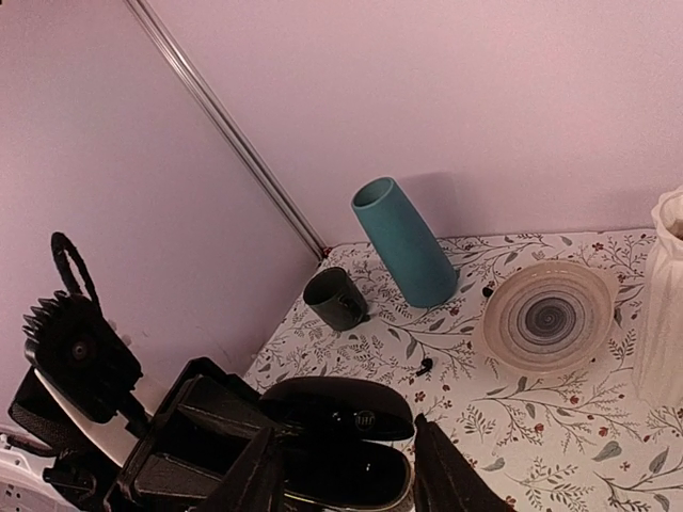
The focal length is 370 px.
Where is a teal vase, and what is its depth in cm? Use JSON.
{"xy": [406, 243], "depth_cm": 51.6}
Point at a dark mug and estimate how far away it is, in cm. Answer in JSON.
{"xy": [336, 299], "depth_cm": 60.3}
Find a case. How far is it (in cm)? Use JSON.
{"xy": [342, 421], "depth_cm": 10.6}
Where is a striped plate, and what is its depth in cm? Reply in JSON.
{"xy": [550, 317], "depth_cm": 43.3}
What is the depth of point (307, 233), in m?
0.919
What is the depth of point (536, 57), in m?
0.372
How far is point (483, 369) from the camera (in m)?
0.448
